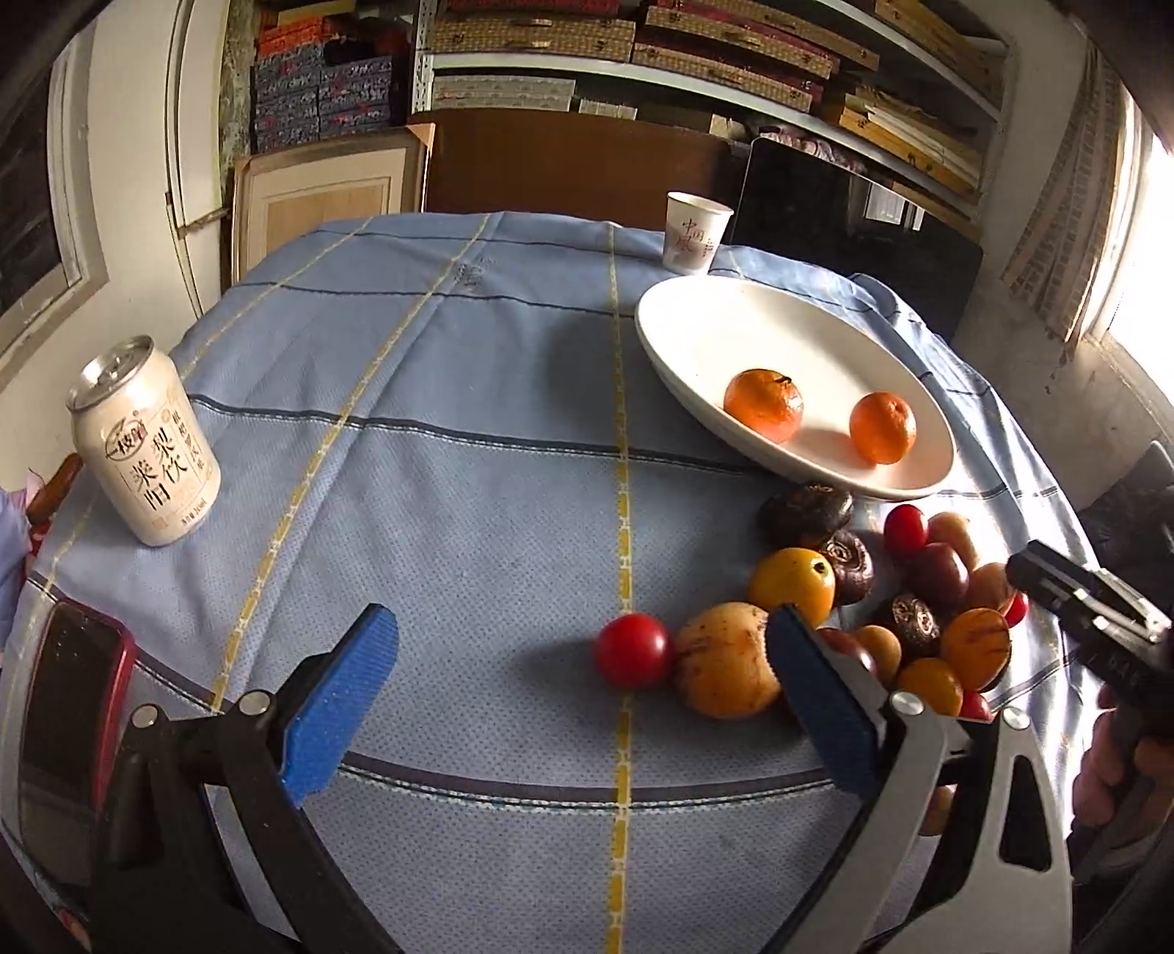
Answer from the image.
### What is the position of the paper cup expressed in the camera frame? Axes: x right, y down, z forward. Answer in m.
(0.118, -0.267, 0.396)

